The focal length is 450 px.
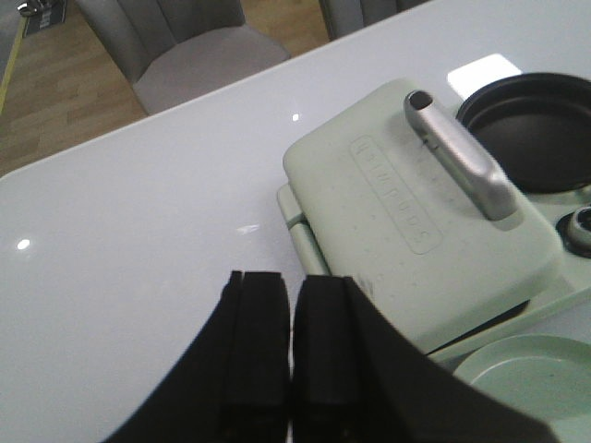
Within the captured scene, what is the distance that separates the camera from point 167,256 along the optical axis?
568mm

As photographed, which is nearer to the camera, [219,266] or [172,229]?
[219,266]

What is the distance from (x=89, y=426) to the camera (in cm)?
44.6

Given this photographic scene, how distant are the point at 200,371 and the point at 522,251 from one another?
0.314m

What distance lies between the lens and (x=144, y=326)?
0.508m

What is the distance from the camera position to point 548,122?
496mm

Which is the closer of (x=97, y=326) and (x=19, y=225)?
(x=97, y=326)

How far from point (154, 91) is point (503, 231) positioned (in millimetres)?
1273

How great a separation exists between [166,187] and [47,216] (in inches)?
7.19

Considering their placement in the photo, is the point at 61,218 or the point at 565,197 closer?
the point at 565,197

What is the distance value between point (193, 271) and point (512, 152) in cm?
38.1

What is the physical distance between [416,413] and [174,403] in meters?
0.035

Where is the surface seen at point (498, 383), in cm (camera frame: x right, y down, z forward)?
(17.1, 15.5, 38.7)

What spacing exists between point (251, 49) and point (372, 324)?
4.780 ft

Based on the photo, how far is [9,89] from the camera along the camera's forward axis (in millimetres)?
2701

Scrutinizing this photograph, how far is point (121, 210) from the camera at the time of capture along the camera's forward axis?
640 mm

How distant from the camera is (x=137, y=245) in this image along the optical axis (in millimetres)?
592

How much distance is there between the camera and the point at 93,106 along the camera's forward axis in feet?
7.733

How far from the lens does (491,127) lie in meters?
0.511

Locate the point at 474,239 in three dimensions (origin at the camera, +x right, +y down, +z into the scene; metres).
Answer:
(0.137, 0.030, 0.351)

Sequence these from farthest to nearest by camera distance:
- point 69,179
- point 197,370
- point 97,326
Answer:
point 69,179 → point 97,326 → point 197,370

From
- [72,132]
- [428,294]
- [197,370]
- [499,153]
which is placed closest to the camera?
[197,370]

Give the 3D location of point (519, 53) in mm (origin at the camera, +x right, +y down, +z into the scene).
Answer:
(328, -216, 672)
